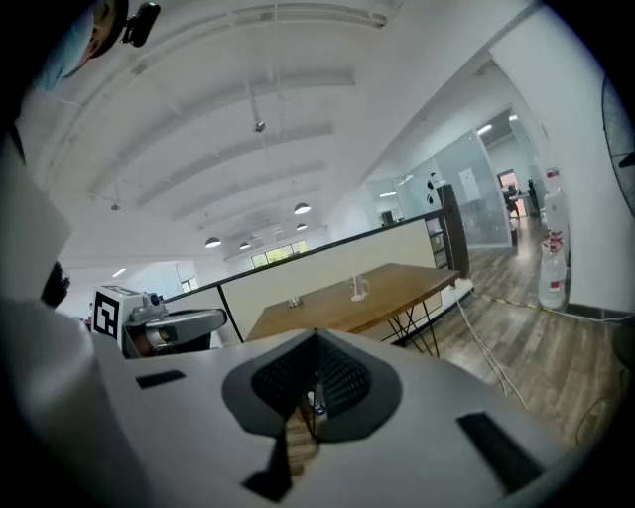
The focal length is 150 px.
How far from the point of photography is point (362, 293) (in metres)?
0.658

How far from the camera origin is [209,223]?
182.76 inches

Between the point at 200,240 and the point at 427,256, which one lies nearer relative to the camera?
the point at 427,256

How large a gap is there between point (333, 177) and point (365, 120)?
2217mm

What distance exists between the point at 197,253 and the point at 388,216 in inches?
280.07

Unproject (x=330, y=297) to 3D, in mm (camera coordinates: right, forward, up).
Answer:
(62, 825, -236)

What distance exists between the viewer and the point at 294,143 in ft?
10.023

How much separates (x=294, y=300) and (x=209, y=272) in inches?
253.66

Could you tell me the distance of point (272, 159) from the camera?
3.300m

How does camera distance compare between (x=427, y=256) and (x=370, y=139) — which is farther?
(x=370, y=139)

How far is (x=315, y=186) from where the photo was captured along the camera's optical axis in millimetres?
5029

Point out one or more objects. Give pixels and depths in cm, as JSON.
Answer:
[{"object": "cup", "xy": [358, 289], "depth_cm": 64.9}]

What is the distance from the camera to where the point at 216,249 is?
243.01 inches

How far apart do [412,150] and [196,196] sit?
233.00 inches

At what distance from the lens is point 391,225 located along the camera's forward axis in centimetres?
114.4

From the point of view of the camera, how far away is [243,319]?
97.8 centimetres

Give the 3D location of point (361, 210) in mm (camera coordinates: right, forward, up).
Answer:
(1084, 3719, 1159)

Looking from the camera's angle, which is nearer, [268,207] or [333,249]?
[333,249]
